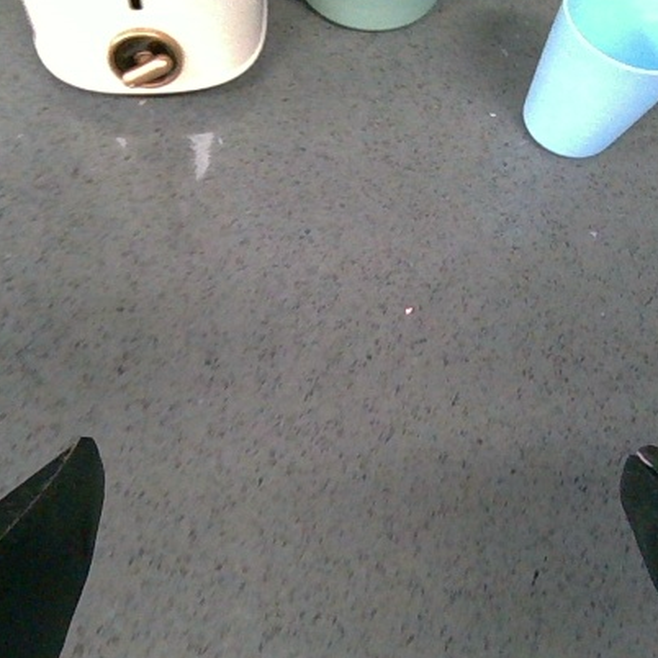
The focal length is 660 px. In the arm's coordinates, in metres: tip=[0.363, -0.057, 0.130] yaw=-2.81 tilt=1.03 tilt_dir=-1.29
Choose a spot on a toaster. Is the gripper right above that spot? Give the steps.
Toaster: pixel (138, 9)
Spot straight below the gripper: (265, 607)
Gap right in the image ≈ -0.078 m
Gap up in the image ≈ 0.259 m
Image right, in the arm's axes = (cos(yaw), sin(yaw)) = (cos(-2.81), sin(-2.81)) = (-0.946, -0.326)
Image up, in the arm's axes = (-sin(yaw), cos(yaw)) = (0.326, -0.946)
Move = gap right × image right + gap up × image up = -0.078 × (-0.946, -0.326) + 0.259 × (0.326, -0.946) = (0.158, -0.220) m
New position = tip + move = (0.363, -0.057) + (0.158, -0.220) = (0.521, -0.277) m
Length of the move = √(0.158² + (-0.220)²) = 0.271 m
Lined up (within 0.02 m)? 0.271 ≥ 0.02, so no
